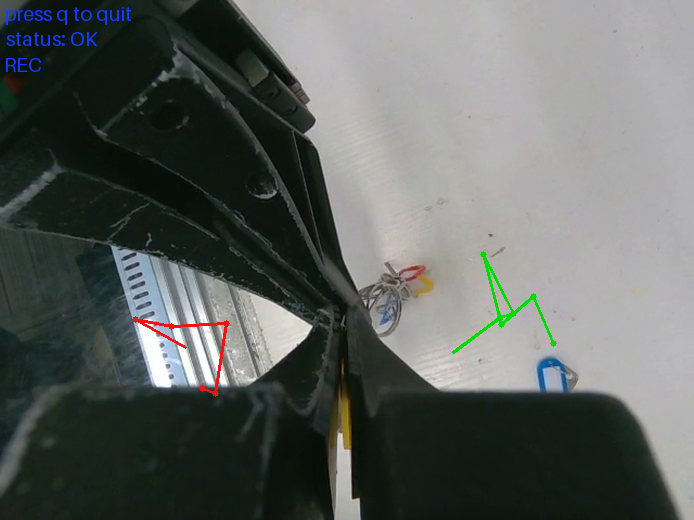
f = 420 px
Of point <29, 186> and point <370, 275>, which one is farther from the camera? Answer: Point <370, 275>, I'd say.
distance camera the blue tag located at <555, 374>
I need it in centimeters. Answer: 36.1 cm or so.
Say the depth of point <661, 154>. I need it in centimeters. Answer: Roughly 36.0 cm from the viewpoint.
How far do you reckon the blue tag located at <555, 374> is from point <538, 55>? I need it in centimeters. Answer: It's about 28.5 cm.
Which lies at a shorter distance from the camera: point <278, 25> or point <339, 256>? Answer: The nearer one is point <339, 256>.
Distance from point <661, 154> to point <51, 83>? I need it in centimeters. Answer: It comes to 43.5 cm.
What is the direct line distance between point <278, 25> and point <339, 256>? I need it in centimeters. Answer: roughly 34.6 cm
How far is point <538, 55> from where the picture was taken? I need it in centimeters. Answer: About 37.9 cm from the camera.
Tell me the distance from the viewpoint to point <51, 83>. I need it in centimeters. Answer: 7.9 cm or so.
